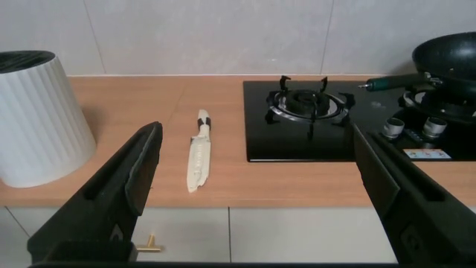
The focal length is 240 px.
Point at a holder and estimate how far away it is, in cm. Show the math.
Pixel: (37, 115)
Opposite edges: (47, 51), (47, 182)
Span in pixels = 182 − 51 = 131 px
Real span ≈ 24.0 cm
Depth = focal length × real span / span in pixels = 240 × 24.0 / 131 = 44.0 cm
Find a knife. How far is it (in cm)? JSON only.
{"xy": [198, 149], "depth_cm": 46.4}
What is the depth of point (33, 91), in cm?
39.2
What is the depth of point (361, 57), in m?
0.838
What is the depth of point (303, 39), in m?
0.799
